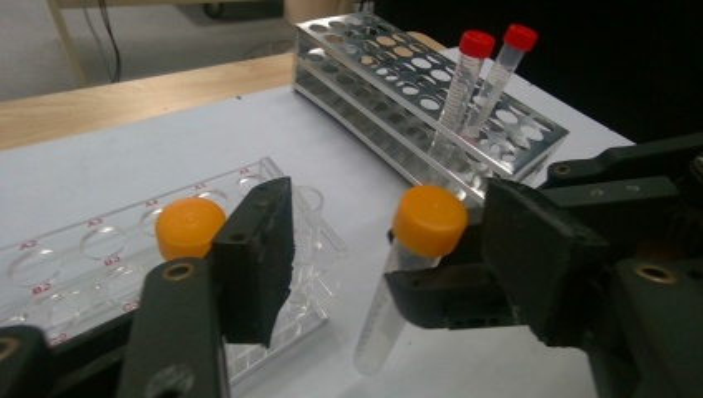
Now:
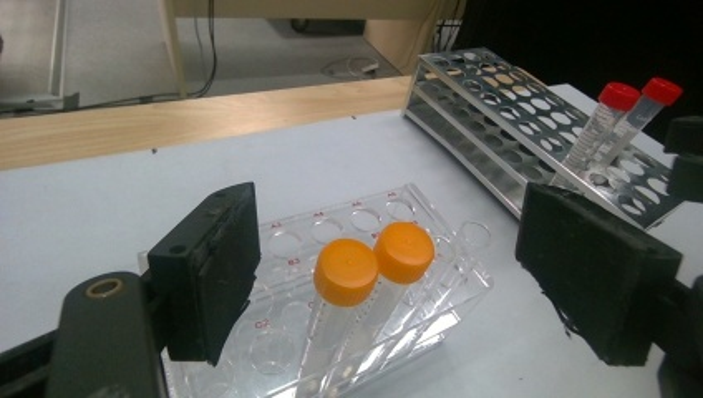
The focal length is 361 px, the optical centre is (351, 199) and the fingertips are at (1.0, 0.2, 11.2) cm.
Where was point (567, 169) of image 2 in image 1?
[444, 126]
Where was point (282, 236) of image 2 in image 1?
[102, 233]
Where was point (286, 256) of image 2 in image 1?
[103, 255]
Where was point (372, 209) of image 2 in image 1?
[217, 190]
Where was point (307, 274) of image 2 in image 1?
[128, 273]
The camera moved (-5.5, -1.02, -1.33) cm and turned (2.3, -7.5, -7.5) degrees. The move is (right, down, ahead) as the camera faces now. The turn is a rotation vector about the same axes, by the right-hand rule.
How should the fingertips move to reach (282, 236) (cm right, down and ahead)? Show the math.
Same point in image 1: (102, 233)
Lens distortion: small
Without the rotation = (102, 233) rotated by (-2.3, 7.5, 7.5) degrees = (163, 217)
Parallax in x = 163 - 282 = -119 px
Pixels from centre = 163 - 351 = -188 px
Depth = (focal length · move right - pixels from centre · move ahead) / parallax = (361 · (-5.5) - (-188) · (-1.33)) / (-119) = (-1985.5 - 250.04) / (-119) = -2235.54 / (-119) = 18.8 cm
Right of the camera = (x - centre x) · depth / focal length = (282 - 351) · 18.8 / 361 = -3.6 cm
Down from the camera = (y - centre y) · depth / focal length = (236 - 199) · 18.8 / 361 = 1.9 cm
From the fingertips = (right, down, depth) - fingertips = (-3.6, 1.9, 18.8) - (1.0, 0.2, 11.2) = (-4.6, 1.7, 7.6) cm
Between the fingers? no
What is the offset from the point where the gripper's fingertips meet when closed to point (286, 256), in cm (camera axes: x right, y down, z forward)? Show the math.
Same point in image 1: (103, 255)
Lens distortion: small
Without the rotation = (103, 255) rotated by (-2.3, 7.5, 7.5) degrees = (160, 237)
Parallax in x = 160 - 286 = -126 px
Pixels from centre = 160 - 351 = -191 px
Depth = (focal length · move right - pixels from centre · move ahead) / parallax = (361 · (-5.5) - (-191) · (-1.33)) / (-126) = (-1985.5 - 254.03) / (-126) = -2239.53 / (-126) = 17.8 cm
Right of the camera = (x - centre x) · depth / focal length = (286 - 351) · 17.8 / 361 = -3.2 cm
Down from the camera = (y - centre y) · depth / focal length = (256 - 199) · 17.8 / 361 = 2.8 cm
From the fingertips = (right, down, depth) - fingertips = (-3.2, 2.8, 17.8) - (1.0, 0.2, 11.2) = (-4.2, 2.6, 6.6) cm
Between the fingers? no
